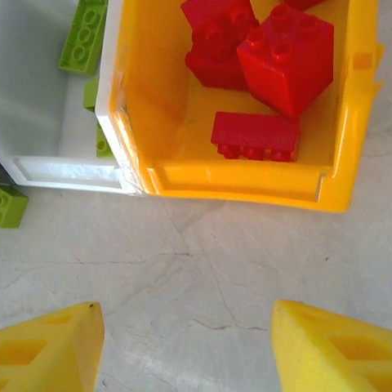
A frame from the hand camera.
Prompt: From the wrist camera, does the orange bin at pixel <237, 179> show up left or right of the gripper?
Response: right

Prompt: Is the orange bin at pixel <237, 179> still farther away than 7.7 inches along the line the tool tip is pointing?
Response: no

